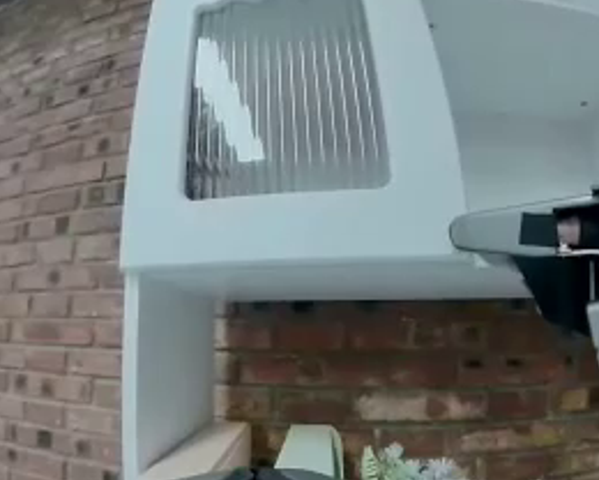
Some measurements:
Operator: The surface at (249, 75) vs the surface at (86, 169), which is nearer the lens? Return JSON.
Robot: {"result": "surface at (249, 75)"}
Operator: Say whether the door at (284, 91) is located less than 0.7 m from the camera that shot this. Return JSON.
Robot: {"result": true}
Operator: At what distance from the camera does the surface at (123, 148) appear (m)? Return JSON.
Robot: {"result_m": 0.694}
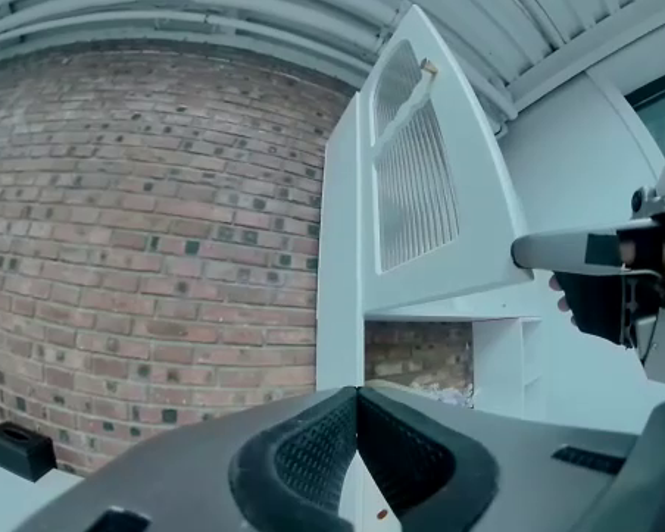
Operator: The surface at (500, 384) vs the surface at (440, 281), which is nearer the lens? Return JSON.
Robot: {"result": "surface at (440, 281)"}
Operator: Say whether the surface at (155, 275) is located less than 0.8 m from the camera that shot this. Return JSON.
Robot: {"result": true}
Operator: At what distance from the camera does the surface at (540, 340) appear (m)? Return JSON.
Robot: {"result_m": 0.733}
